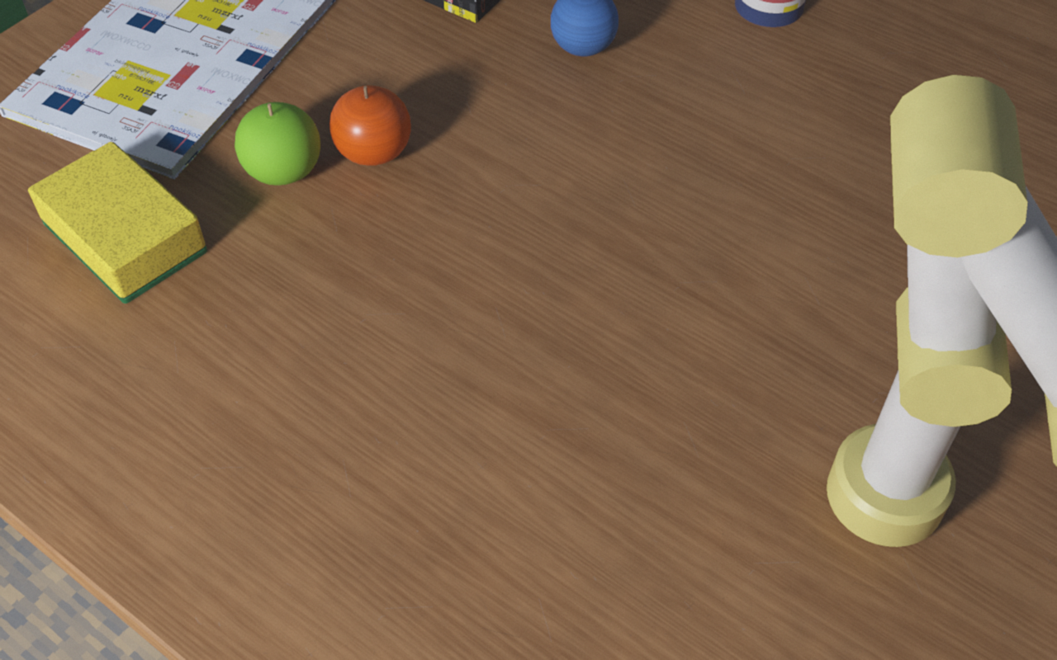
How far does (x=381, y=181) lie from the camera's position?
94.9 centimetres

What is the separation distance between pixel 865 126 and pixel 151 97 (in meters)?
0.57

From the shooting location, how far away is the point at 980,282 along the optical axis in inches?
22.46

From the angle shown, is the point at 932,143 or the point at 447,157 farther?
the point at 447,157

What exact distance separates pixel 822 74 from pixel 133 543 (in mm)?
655

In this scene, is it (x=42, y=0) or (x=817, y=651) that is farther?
(x=42, y=0)

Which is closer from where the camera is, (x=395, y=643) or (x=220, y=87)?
(x=395, y=643)

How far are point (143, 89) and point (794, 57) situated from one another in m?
0.54

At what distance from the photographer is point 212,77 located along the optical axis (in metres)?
1.00

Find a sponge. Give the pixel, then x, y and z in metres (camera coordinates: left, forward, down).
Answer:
(119, 221), at (0.290, 0.871, -0.077)

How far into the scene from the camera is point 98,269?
0.87 meters

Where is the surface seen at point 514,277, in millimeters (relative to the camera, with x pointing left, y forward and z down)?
(10, 890, -38)

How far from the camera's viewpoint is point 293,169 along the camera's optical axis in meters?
0.92

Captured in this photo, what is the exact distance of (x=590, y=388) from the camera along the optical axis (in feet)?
2.72

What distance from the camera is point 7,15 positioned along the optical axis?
2.22 metres

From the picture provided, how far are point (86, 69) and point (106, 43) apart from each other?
0.04 metres

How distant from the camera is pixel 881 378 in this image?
0.83m

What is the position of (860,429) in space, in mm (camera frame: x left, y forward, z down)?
(-209, 772, 63)
